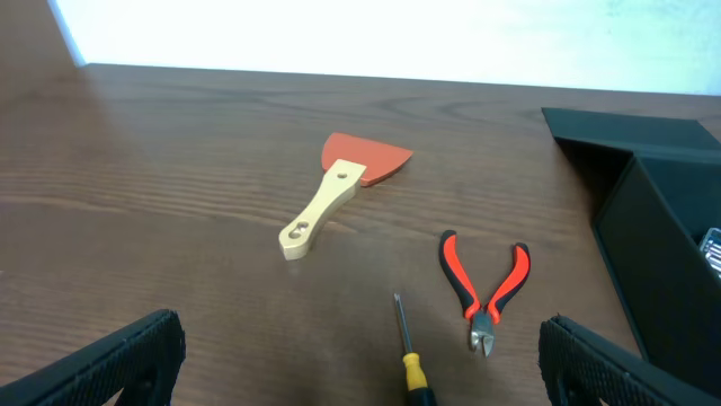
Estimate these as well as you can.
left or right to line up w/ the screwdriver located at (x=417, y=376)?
right
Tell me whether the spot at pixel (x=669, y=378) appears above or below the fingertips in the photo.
below
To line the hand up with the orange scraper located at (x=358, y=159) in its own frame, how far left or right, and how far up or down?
left: 0.4 cm and down: 5.7 cm
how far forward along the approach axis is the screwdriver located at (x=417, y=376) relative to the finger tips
approx. 8.1 cm
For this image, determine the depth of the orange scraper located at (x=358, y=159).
approx. 38.8 cm
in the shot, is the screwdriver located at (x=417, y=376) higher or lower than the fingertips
lower
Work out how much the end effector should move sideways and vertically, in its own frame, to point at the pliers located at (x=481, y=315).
right: 8.3 cm and down: 10.9 cm
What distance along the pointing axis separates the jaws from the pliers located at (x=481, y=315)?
approx. 12.4 cm
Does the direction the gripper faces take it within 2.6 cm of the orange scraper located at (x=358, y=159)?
no
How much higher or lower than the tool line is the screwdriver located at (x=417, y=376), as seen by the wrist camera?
down: 11.8 cm
